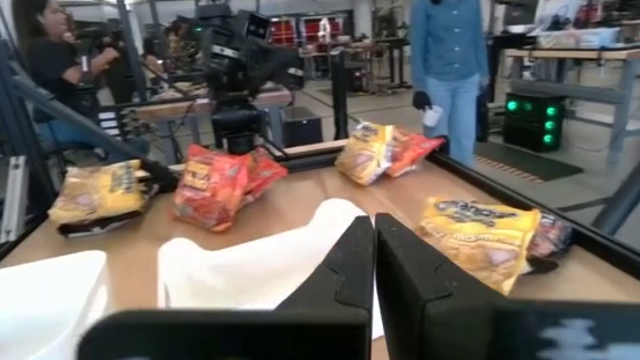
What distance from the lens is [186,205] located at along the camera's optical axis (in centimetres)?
57.4

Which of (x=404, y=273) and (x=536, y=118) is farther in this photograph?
(x=536, y=118)

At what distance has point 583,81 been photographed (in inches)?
132.83

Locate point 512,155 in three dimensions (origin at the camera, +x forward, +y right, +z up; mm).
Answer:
(3153, 1643, 208)

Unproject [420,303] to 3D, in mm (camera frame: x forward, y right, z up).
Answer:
(64, 17, -21)

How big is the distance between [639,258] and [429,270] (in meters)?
0.425

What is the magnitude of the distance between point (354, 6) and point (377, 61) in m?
0.801

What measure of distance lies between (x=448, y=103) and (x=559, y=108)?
143.8cm

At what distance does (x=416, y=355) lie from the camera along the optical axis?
68 millimetres

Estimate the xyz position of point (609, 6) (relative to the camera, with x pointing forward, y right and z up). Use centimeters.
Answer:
(331.3, 265.1, 158.9)

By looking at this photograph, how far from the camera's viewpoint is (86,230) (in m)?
0.573

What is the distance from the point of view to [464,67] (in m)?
2.123

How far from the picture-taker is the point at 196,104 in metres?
2.034

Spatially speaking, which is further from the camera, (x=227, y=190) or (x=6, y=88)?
(x=6, y=88)

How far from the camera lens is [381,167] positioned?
0.658 metres

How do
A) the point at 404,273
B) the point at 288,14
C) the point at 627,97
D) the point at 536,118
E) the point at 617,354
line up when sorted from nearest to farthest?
the point at 617,354 < the point at 404,273 < the point at 627,97 < the point at 536,118 < the point at 288,14

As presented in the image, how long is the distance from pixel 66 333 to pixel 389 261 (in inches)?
10.39

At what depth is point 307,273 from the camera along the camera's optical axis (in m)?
0.419

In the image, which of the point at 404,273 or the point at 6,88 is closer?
the point at 404,273

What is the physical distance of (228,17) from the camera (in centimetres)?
60.3

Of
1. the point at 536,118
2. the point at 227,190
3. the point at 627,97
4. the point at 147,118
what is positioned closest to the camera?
the point at 227,190

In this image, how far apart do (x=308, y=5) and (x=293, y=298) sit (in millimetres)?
5030

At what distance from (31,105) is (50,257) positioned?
0.963 ft
